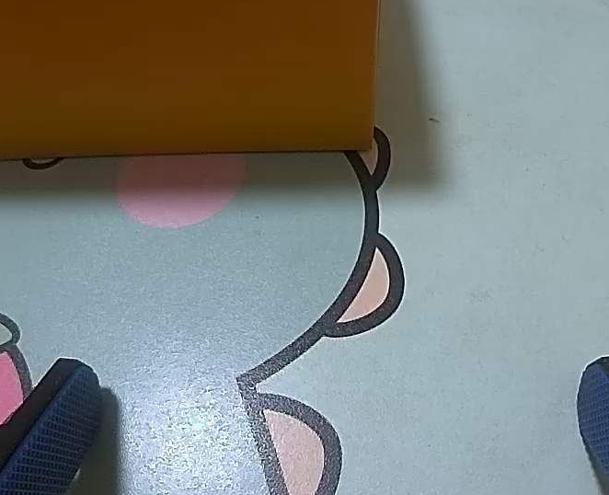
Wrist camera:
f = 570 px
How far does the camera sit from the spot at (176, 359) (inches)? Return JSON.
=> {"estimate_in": 4.8}
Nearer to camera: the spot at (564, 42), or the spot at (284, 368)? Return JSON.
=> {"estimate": "spot at (284, 368)"}
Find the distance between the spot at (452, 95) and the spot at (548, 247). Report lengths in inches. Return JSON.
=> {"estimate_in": 2.3}
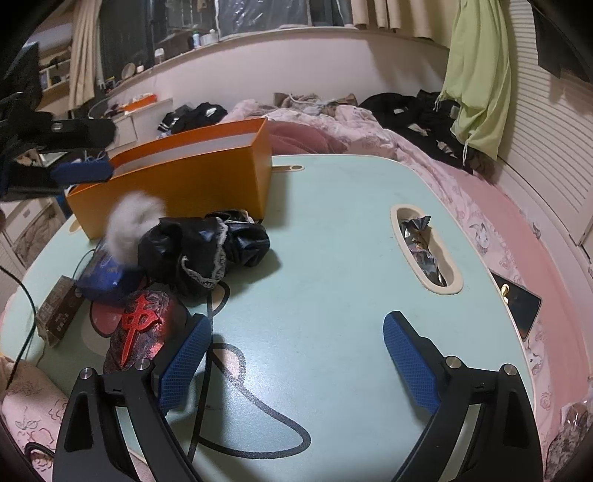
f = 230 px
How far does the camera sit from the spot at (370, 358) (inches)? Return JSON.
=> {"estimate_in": 4.1}
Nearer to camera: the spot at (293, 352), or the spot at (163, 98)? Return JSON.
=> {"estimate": "spot at (293, 352)"}
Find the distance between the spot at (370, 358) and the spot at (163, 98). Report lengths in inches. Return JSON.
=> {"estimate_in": 72.3}
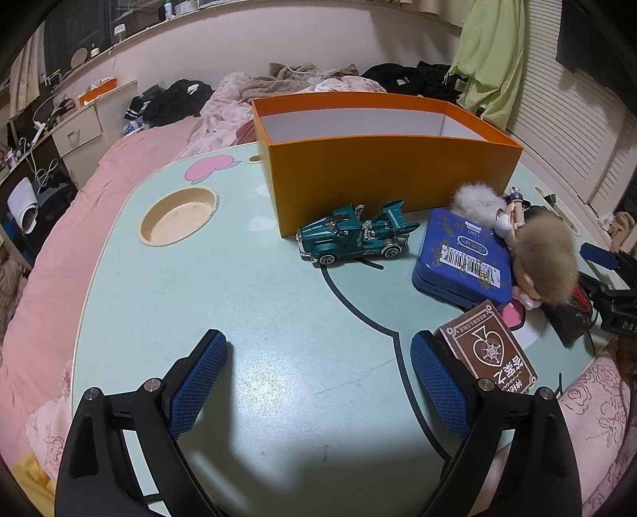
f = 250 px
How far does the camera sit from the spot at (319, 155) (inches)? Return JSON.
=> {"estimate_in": 4.6}
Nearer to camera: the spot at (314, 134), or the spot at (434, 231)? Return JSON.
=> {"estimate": "spot at (434, 231)"}
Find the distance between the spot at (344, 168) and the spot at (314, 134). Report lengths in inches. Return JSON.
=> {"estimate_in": 5.0}
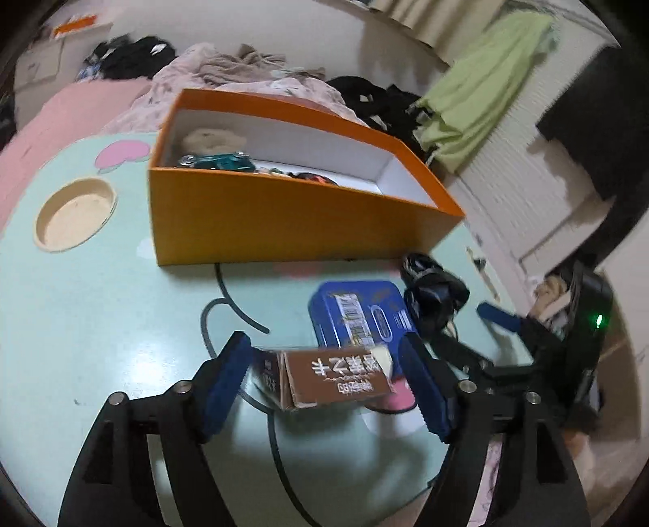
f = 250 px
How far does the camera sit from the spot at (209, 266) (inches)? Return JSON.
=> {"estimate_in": 5.5}
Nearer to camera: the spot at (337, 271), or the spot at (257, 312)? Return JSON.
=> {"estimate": "spot at (257, 312)"}
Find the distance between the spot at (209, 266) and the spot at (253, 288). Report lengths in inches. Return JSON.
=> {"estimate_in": 1.2}
